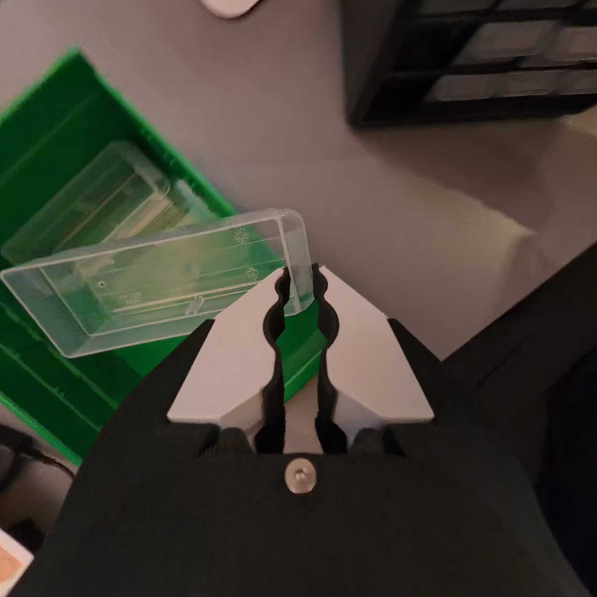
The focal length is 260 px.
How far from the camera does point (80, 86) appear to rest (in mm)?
184

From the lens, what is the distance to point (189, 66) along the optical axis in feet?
0.869

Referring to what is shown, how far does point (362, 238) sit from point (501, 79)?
177 mm

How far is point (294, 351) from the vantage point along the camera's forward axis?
30.0cm

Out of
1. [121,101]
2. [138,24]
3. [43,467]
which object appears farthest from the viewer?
[43,467]

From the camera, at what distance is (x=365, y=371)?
7.5 cm

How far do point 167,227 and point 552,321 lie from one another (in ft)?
1.539

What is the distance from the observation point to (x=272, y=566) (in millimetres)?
40

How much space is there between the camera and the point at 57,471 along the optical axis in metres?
0.297

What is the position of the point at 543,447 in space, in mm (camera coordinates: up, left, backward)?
(-182, -300, -314)

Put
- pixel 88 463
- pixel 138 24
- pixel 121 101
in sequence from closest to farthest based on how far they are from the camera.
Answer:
pixel 88 463 < pixel 121 101 < pixel 138 24

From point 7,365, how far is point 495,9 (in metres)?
0.428

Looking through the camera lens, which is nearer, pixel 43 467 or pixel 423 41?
pixel 423 41

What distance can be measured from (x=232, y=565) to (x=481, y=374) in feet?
1.216

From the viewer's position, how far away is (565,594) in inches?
1.54

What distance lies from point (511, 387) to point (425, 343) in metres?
0.125

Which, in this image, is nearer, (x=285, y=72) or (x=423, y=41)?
(x=423, y=41)

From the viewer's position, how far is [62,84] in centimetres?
17.7

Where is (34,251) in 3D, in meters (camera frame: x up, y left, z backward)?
(0.046, 0.255, -0.255)

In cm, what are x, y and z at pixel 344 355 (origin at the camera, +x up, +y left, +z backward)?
(-1.7, -1.4, -8.0)

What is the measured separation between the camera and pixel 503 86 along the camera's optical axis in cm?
22.7

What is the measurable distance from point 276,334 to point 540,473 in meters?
0.416
